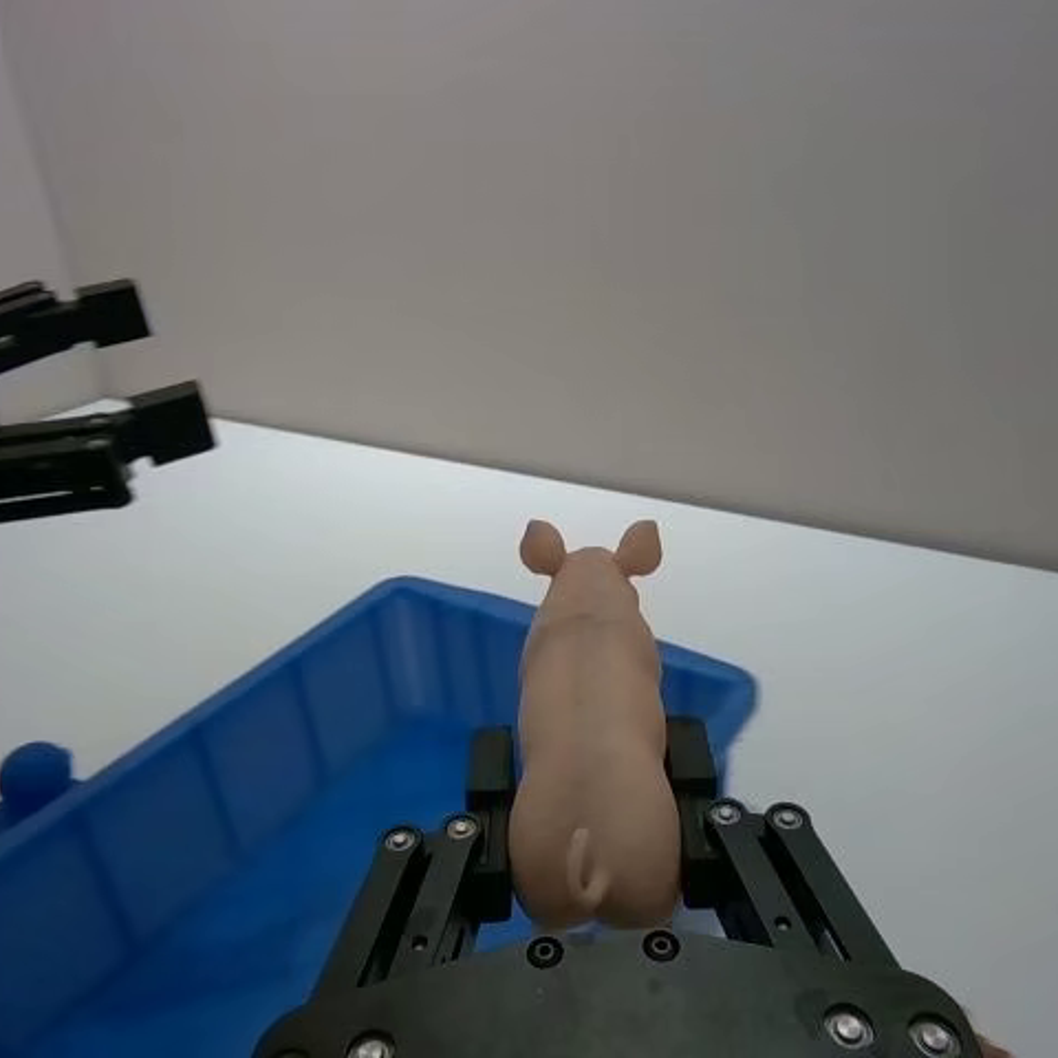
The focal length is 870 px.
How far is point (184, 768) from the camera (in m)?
0.311
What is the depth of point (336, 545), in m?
0.583
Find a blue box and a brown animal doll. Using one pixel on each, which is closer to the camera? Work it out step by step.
Blue box: at (148, 920), depth: about 30.7 cm
Brown animal doll: at (594, 827), depth: about 13.6 cm
Comparison: 13.6 < 30.7
Closer to the camera: brown animal doll
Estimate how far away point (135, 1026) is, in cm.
28.2
